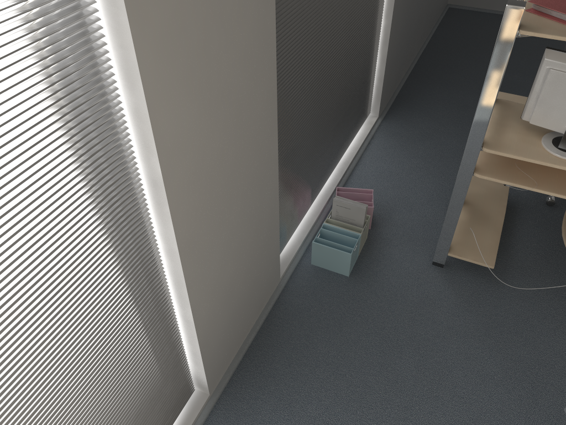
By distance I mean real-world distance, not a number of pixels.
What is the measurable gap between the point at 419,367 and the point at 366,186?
147cm

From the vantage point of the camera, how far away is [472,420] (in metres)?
2.30

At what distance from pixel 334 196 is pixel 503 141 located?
1.30m

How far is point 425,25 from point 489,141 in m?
3.22

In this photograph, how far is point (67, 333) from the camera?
1377 mm

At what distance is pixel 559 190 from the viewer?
2.41 metres

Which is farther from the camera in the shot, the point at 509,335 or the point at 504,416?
the point at 509,335

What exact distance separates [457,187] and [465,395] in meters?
1.05

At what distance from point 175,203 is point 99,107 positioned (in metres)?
0.43

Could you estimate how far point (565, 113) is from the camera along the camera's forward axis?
2343 mm

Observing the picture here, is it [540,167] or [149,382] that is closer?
[149,382]

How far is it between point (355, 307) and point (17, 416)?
188 centimetres

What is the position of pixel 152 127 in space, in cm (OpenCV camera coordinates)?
(-36, -24, 136)

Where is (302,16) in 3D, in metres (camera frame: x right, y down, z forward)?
(0.09, -0.91, 2.28)

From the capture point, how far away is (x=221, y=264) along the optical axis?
6.75 feet

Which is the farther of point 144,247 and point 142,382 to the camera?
point 142,382

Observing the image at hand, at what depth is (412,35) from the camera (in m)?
4.64

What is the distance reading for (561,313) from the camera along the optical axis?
2754 mm

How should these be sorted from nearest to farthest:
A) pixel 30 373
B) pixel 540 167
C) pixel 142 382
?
pixel 30 373, pixel 142 382, pixel 540 167

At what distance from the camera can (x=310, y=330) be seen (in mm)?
2683

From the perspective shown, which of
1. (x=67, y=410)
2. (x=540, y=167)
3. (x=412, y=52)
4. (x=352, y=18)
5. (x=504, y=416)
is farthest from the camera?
(x=412, y=52)

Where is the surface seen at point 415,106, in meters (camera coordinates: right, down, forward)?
(1.21, -0.96, 4.46)

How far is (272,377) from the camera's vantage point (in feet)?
8.13
